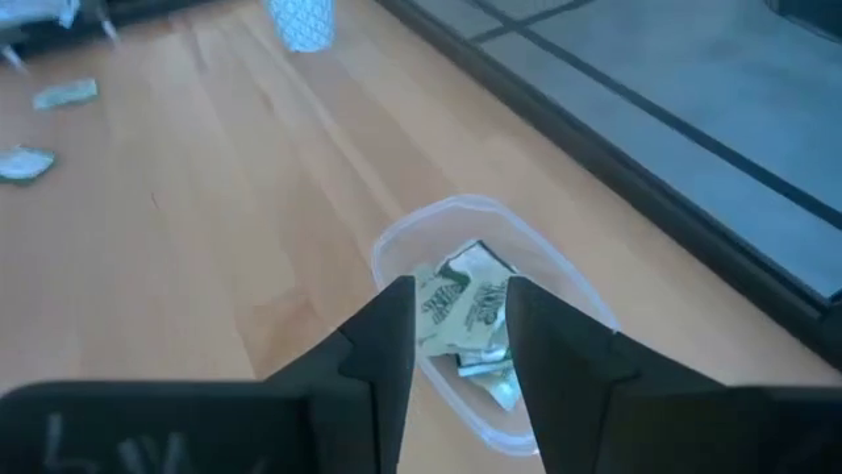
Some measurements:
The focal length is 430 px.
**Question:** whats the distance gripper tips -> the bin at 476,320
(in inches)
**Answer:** The separation between the fingertips and the bin at 476,320 measures 5.2 in.

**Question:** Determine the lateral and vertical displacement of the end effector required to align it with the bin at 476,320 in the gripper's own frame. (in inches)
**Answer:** The in-plane displacement from the gripper axis to the bin at 476,320 amounts to 0.7 in right and 2.8 in down.

